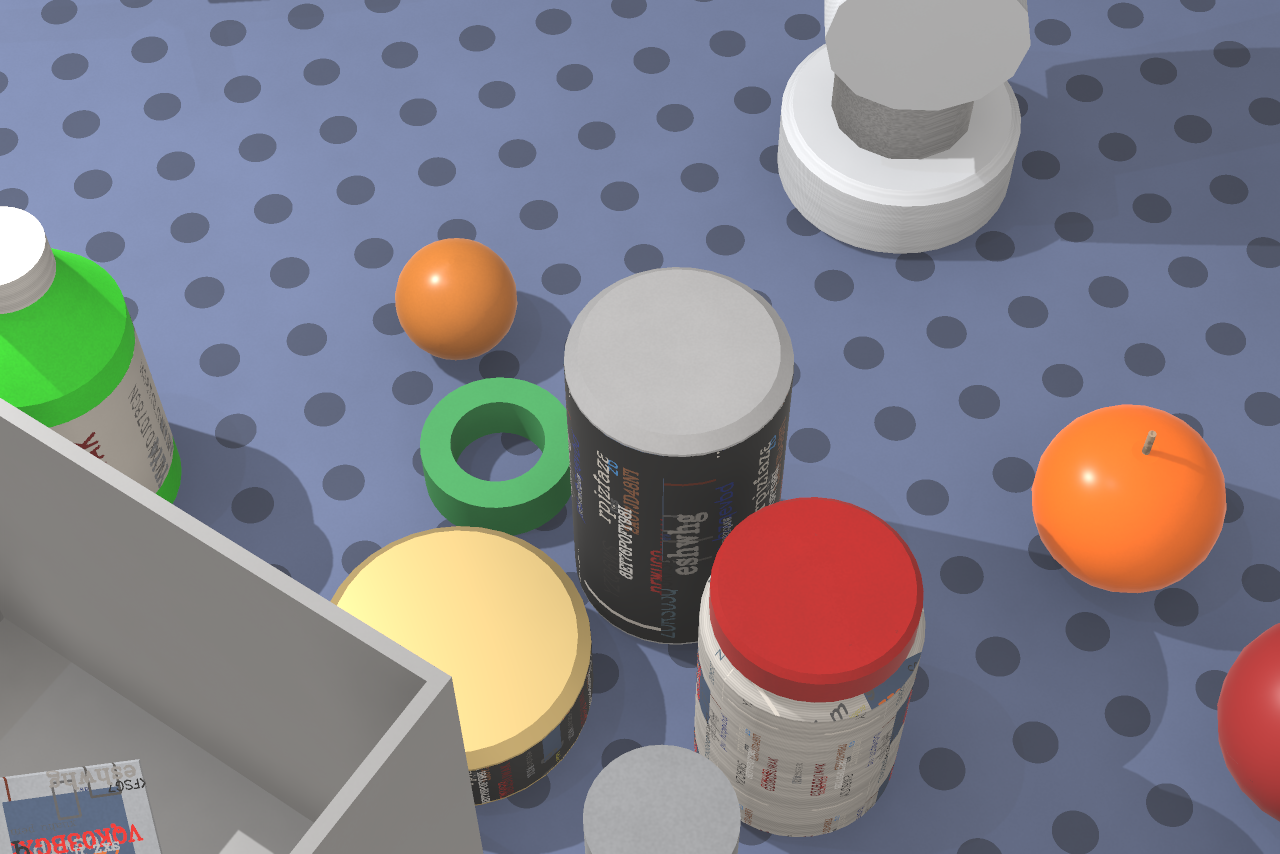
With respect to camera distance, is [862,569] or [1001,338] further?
[1001,338]

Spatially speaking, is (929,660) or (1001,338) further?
(1001,338)

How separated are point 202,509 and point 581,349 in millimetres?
182

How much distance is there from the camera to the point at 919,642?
1.859ft

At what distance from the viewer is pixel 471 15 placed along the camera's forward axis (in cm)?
82.3

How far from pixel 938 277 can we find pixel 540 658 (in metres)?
0.226

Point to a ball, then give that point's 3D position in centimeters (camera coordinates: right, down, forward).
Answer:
(456, 299), at (-6.3, -4.4, 69.6)

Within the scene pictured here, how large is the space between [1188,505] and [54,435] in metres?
0.342

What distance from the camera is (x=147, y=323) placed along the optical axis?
73.8 centimetres

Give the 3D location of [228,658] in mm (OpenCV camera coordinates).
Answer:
(-111, 63, 551)

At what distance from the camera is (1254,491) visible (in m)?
0.697

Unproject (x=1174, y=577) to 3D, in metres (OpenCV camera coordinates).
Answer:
(0.170, 0.048, 0.648)

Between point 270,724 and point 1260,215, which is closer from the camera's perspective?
point 270,724

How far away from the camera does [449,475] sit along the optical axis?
67.9 centimetres

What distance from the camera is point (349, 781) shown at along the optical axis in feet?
1.499

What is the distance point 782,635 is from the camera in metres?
0.547

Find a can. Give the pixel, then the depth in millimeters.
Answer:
(487, 643), 627 millimeters

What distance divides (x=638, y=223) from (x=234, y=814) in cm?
26.8

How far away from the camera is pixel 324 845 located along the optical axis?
0.452 meters
